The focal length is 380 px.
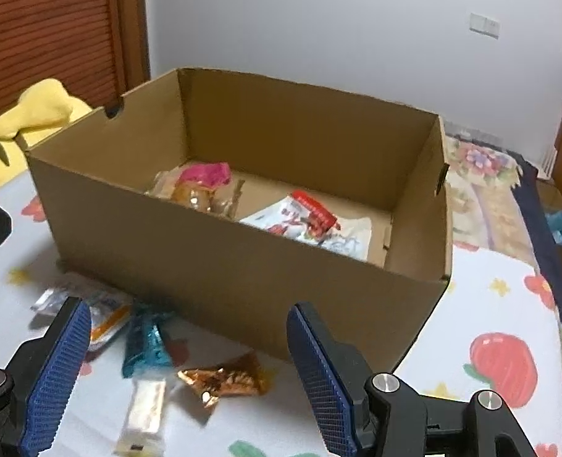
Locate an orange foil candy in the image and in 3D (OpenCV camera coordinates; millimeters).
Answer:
(226,381), at (-32, 100, 234)

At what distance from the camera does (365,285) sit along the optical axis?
19.2 centimetres

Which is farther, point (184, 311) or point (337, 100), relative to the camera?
point (337, 100)

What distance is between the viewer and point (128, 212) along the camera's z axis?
225 mm

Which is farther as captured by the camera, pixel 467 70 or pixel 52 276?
pixel 467 70

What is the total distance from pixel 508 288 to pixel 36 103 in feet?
2.743

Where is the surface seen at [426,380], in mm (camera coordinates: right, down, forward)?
(118, 116, 264)

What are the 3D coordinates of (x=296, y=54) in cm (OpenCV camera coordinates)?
(12.2, -94.5, 194.1)

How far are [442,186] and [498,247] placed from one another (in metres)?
0.741

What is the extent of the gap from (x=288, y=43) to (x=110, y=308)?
6.453ft

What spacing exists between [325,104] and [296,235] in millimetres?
141

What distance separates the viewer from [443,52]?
169.7 centimetres

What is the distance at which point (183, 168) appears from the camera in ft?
1.503

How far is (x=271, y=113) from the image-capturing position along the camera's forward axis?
0.404 m

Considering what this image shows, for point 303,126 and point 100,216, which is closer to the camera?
point 100,216

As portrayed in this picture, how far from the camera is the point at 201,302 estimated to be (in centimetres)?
25.9

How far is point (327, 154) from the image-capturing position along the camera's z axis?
410 millimetres

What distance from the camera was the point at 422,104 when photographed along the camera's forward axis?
1.906 meters

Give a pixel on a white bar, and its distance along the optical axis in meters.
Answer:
(144, 418), 0.208 meters
